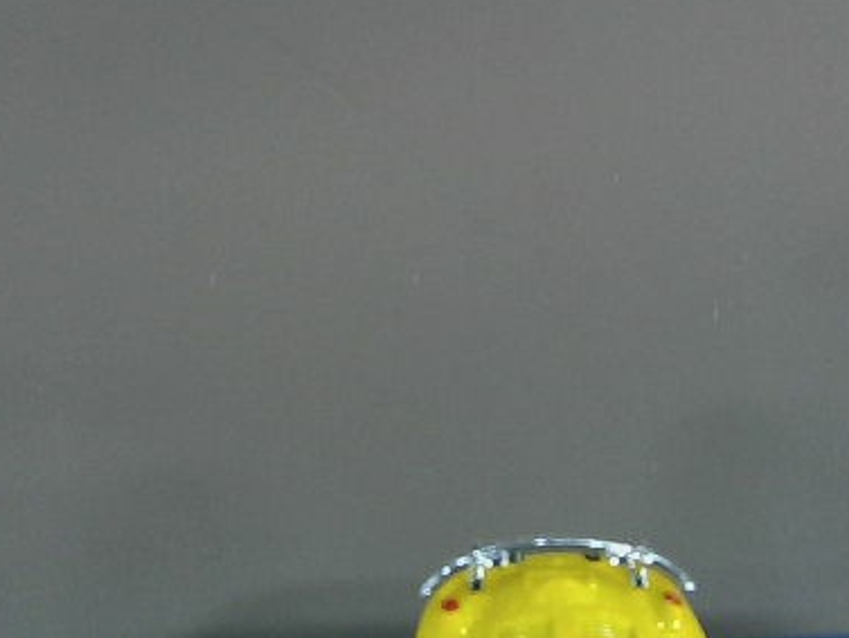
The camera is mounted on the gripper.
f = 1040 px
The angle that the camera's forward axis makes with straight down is 13°.
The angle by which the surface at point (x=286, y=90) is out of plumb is 90°.
